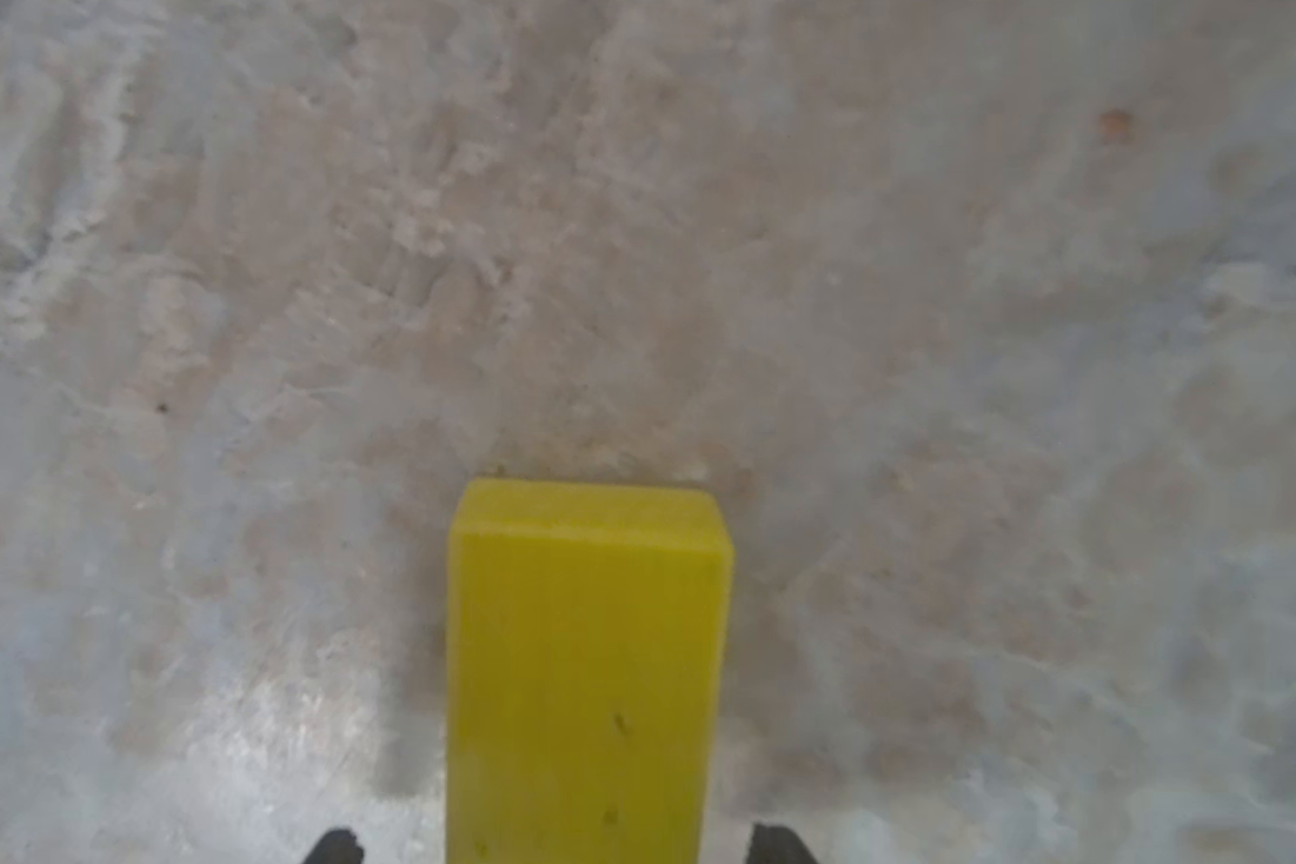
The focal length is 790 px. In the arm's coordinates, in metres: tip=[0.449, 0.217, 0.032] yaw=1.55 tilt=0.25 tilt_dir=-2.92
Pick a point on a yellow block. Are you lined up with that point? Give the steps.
Yellow block: at (584, 571)
Where the gripper would land: (559, 862)
Gap right in the picture ≈ 0.002 m
Gap up in the picture ≈ 0.039 m
Picture right, in the arm's axes = (cos(yaw), sin(yaw)) = (cos(1.55), sin(1.55)) = (0.021, 1.000)
Picture up, in the arm's axes = (-sin(yaw), cos(yaw)) = (-1.000, 0.021)
Move = gap right × picture right + gap up × picture up = 0.002 × (0.021, 1.000) + 0.039 × (-1.000, 0.021) = (-0.039, 0.003) m
New position = tip + move = (0.449, 0.217) + (-0.039, 0.003) = (0.410, 0.220) m
Distance to move = √((-0.039)² + 0.003²) = 0.039 m
Lined up (within 0.02 m)? 0.039 ≥ 0.02, so no
